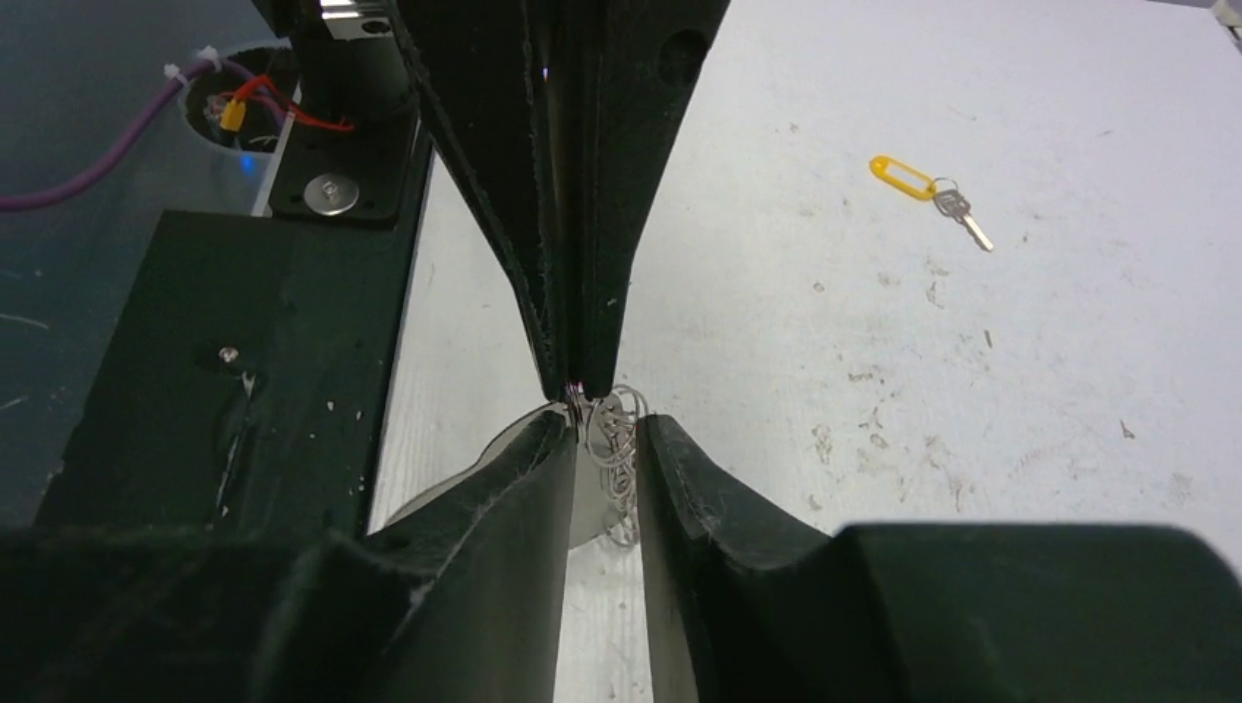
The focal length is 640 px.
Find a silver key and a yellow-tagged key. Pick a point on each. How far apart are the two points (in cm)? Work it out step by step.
Silver key: pixel (951, 201), depth ≈ 44.2 cm
Yellow-tagged key: pixel (911, 182), depth ≈ 44.5 cm
Gap across the image ≈ 3.0 cm
Depth gap = 44.5 − 44.2 = 0.3 cm
Straight-line distance = √(gap across the image² + depth gap²) = √(3.0² + 0.3²) = 3.0 cm
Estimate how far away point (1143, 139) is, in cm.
50.6
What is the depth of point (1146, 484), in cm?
35.6
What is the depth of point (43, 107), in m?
0.370
